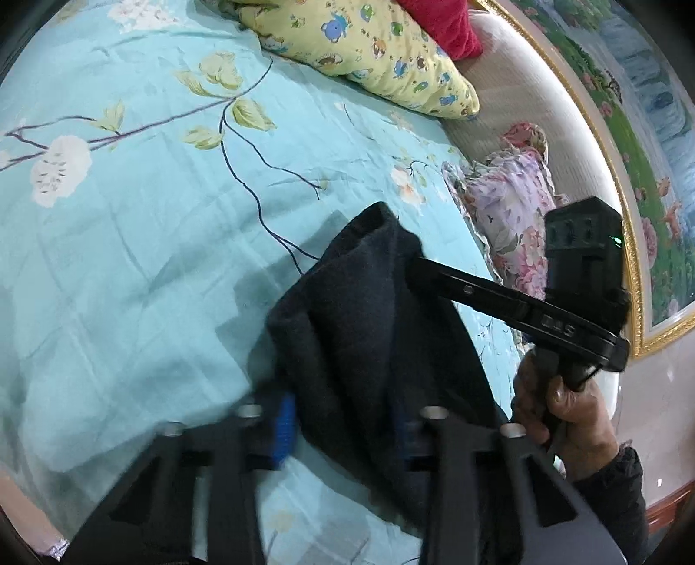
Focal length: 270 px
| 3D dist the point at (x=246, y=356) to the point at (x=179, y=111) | 12.7 centimetres |
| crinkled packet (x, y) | not in view |
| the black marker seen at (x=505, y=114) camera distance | not in frame |
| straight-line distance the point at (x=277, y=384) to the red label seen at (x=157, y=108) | red label not found |
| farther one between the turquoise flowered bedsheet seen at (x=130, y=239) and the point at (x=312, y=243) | the point at (x=312, y=243) |
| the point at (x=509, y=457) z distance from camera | 5.4 centimetres |
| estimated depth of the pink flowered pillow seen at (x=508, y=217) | 41.4 centimetres |
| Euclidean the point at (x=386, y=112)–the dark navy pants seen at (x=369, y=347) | 38.7 centimetres |
